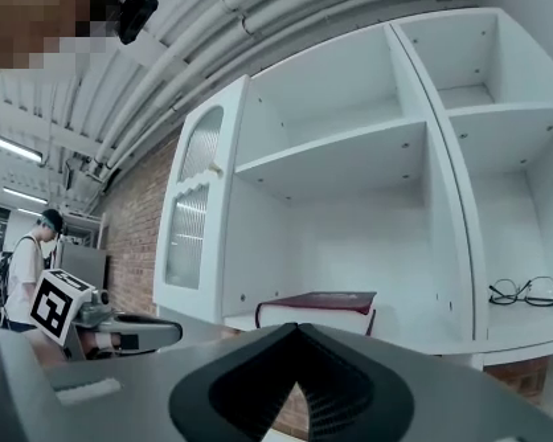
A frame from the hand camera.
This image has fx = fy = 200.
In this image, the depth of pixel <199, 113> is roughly 61.9 cm.
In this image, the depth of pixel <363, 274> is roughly 44.9 cm.
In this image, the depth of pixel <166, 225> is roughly 54.5 cm.
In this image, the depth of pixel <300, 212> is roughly 59.1 cm.
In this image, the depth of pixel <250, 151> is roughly 50.2 cm.
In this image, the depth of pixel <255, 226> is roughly 48.5 cm.
